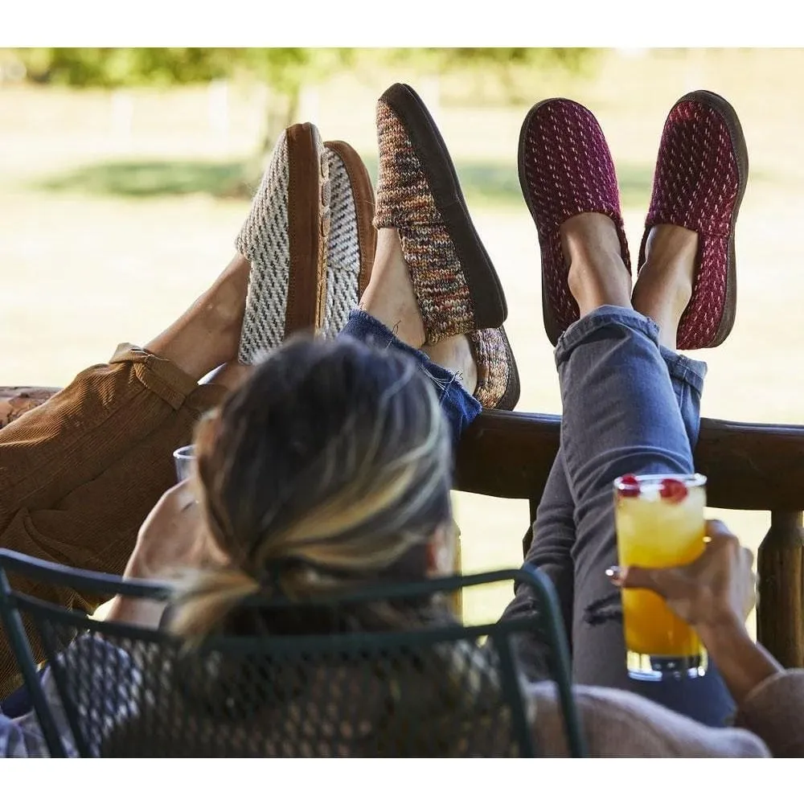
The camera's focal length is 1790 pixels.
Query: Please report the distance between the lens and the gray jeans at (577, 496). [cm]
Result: 157.5 cm
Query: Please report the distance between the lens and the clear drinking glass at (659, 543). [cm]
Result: 134.8 cm
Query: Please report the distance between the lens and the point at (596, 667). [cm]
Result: 146.0 cm
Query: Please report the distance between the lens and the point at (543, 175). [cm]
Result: 203.5 cm
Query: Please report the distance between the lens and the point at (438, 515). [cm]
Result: 121.4 cm
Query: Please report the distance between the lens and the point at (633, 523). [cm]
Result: 135.5 cm
